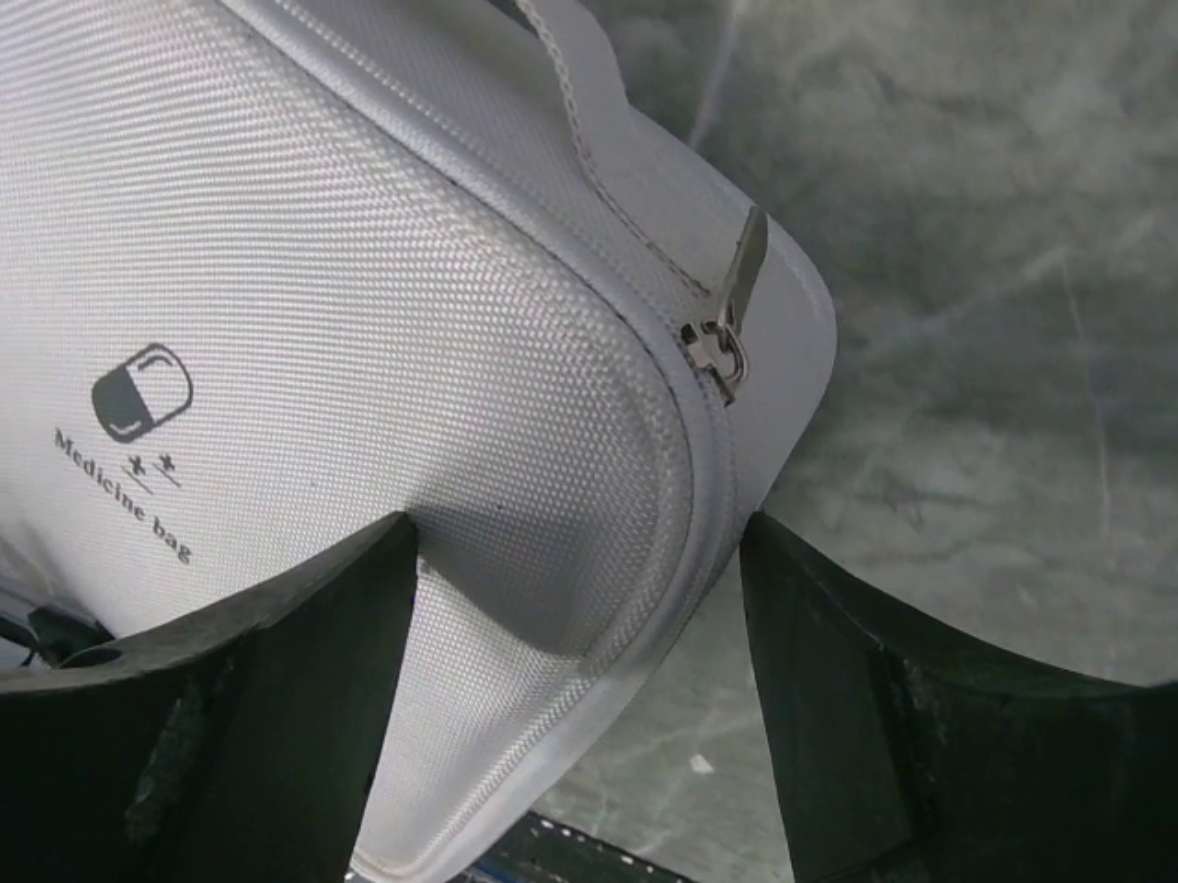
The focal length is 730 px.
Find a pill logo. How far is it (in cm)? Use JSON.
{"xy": [137, 396], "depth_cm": 16.8}
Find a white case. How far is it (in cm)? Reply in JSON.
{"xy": [350, 265], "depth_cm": 12.8}
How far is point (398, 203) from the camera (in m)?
0.12
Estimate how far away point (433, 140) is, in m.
0.12
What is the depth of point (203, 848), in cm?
7.3
